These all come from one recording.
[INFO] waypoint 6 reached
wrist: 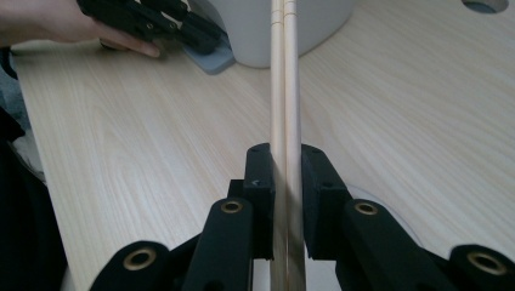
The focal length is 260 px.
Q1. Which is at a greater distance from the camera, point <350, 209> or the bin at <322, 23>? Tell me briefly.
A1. The bin at <322, 23> is farther.

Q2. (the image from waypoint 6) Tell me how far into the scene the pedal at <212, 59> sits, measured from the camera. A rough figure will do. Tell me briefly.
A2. 296 millimetres or so.

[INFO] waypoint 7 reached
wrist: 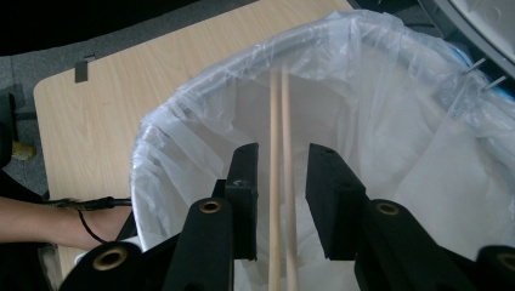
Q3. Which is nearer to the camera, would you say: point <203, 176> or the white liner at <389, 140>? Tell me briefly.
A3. That's point <203, 176>.

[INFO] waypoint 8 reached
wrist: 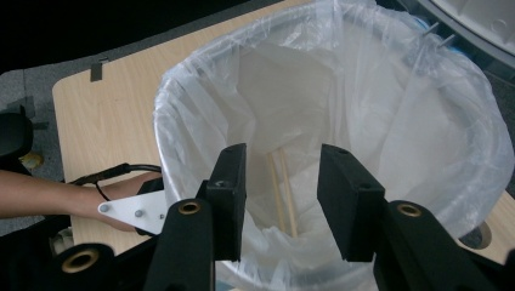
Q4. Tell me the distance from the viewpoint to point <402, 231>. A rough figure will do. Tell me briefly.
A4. 61 millimetres.

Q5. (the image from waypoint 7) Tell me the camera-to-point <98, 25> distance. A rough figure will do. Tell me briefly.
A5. It's about 1156 millimetres away.

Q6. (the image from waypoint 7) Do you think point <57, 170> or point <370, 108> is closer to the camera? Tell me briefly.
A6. Looks like point <370, 108>.

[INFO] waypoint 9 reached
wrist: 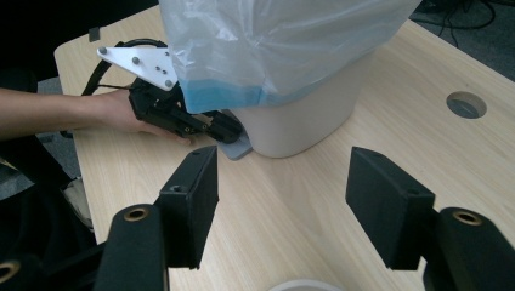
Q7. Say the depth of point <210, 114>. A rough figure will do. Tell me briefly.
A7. About 351 millimetres from the camera.

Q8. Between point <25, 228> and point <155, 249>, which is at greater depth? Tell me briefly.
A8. Looks like point <25, 228>.

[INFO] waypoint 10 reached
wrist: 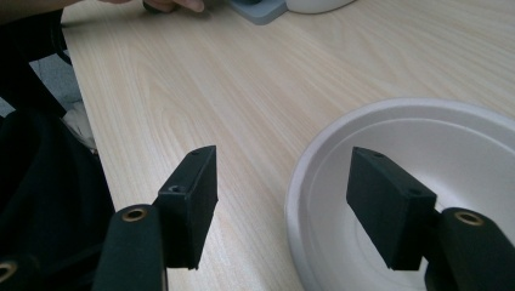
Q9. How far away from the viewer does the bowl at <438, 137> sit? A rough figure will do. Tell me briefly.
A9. Estimated at 151 millimetres.

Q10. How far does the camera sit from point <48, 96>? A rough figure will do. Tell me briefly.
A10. I'd say 510 millimetres.

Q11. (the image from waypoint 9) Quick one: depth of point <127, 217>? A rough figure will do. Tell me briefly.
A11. 65 millimetres, roughly.

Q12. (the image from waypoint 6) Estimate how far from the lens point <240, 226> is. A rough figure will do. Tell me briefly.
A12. I'd say 64 millimetres.

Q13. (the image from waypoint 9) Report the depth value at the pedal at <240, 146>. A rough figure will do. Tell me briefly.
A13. I'd say 361 millimetres.

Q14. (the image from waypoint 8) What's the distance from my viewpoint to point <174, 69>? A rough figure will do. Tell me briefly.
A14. That's 189 millimetres.

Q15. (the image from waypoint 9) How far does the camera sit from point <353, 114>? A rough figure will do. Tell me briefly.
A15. About 380 millimetres.

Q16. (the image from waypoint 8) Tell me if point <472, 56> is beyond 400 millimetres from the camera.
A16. No.

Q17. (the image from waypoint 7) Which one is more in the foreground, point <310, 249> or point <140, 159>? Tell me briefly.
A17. Point <140, 159> is closer.

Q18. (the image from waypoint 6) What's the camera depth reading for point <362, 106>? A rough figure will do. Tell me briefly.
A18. Roughly 260 millimetres.

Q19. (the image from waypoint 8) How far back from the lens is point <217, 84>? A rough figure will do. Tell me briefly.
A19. Approximately 211 millimetres.

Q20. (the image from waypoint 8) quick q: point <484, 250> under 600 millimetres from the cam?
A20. Yes.

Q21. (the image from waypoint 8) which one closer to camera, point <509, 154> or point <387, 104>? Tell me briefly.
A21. Point <509, 154>, by the look of it.

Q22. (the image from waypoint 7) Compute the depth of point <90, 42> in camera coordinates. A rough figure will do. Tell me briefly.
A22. The depth is 1373 millimetres.

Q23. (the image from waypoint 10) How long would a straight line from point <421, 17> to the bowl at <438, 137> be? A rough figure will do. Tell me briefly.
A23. I get 149 millimetres.

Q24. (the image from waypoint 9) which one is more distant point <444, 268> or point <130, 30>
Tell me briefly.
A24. Point <130, 30> is farther.

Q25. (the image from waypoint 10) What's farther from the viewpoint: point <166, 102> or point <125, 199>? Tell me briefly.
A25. Point <166, 102> is farther.

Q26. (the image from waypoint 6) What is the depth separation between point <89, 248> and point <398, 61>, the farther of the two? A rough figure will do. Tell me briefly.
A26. Roughly 61 millimetres farther from the camera.

